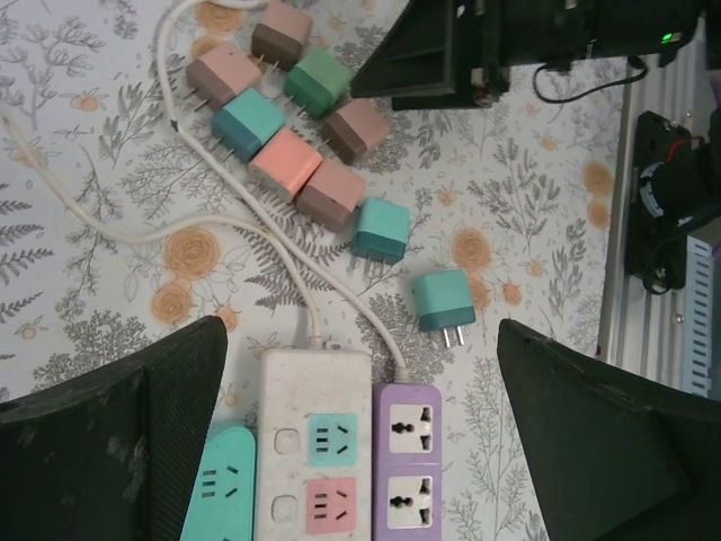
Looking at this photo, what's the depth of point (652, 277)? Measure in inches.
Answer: 17.4 inches
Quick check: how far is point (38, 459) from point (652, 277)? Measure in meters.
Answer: 0.513 meters
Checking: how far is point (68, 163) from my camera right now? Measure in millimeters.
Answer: 322 millimeters
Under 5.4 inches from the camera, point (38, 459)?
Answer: yes
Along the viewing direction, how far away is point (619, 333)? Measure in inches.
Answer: 16.8 inches
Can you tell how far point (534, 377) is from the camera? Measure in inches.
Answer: 4.5 inches
